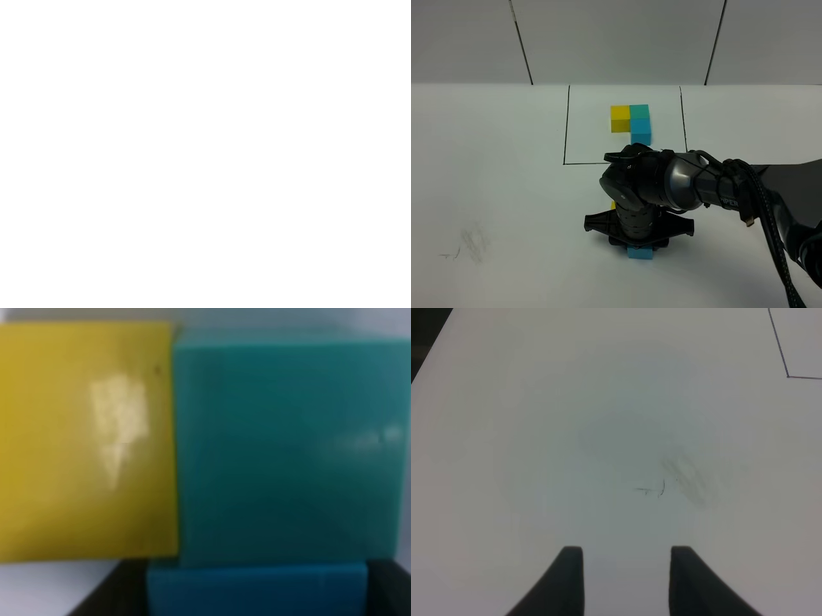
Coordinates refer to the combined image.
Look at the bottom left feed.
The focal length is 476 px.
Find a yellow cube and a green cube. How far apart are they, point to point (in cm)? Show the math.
Yellow cube: at (76, 442), depth ≈ 8.1 cm
Green cube: at (290, 446), depth ≈ 8.3 cm
Difference across the image ≈ 3.7 cm
Depth difference = 8.3 - 8.1 = 0.2 cm
Distance = √(difference across the image² + depth difference²) = √(3.7² + 0.2²) = 3.7 cm
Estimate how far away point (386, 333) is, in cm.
11.3
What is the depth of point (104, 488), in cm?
8.3
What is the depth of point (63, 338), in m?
0.077
